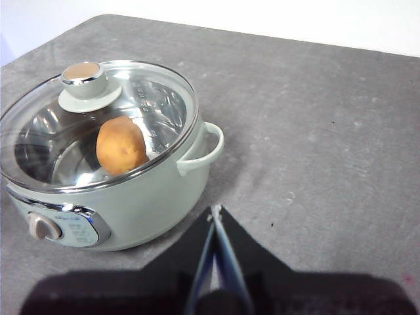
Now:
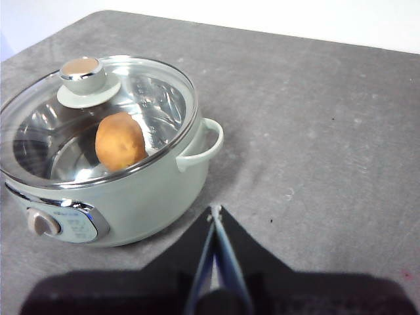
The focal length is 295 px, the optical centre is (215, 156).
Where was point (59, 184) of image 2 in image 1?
[60, 189]
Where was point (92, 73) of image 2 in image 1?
[93, 78]
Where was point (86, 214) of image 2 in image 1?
[88, 219]
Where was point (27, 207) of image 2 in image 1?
[29, 212]
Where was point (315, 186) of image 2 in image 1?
[315, 189]
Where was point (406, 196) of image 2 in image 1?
[407, 199]
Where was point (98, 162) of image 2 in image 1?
[99, 166]
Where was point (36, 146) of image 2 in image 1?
[37, 150]
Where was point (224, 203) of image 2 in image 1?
[224, 205]
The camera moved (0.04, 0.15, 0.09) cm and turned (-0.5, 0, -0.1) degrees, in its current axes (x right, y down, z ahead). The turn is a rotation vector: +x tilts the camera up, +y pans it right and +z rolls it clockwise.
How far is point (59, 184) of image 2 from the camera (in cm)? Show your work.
In image 1: (60, 189)
Lens distortion: small
Without the rotation = (60, 189) rotated by (0.5, 0, 0.1) degrees = (60, 186)
Parallax in y = 186 - 184 = 2 px, too small to triangulate
Depth ≈ 27.7 cm
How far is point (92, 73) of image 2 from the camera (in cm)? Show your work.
In image 1: (93, 78)
Lens distortion: small
Without the rotation = (93, 78) rotated by (0.5, 0, 0.1) degrees = (93, 75)
Parallax in y = 75 - 73 = 2 px, too small to triangulate
Depth ≈ 30.8 cm
